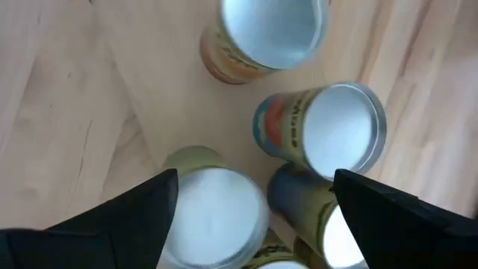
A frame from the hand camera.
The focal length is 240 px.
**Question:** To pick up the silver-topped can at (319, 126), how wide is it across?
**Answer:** 6.3 centimetres

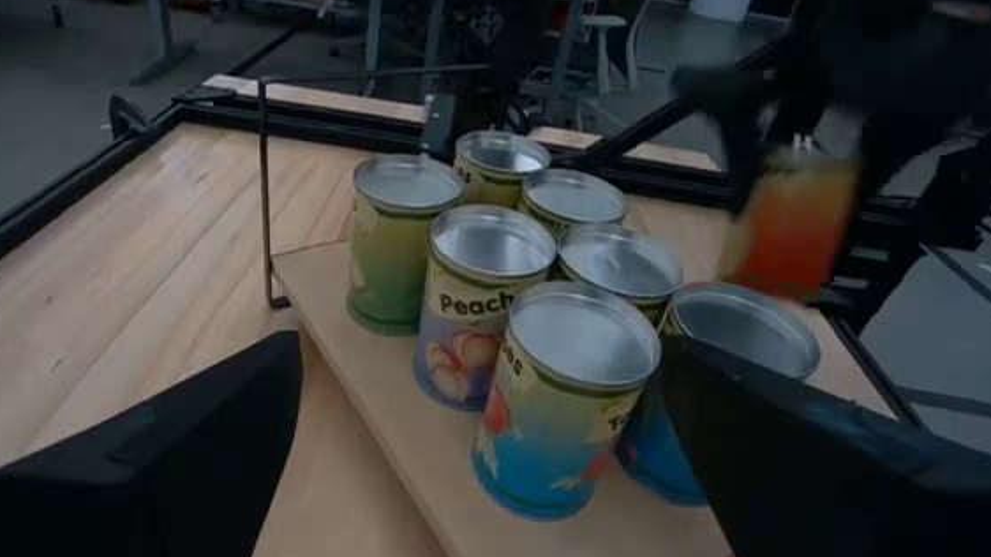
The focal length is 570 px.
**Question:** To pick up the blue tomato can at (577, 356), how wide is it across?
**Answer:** 6.1 centimetres

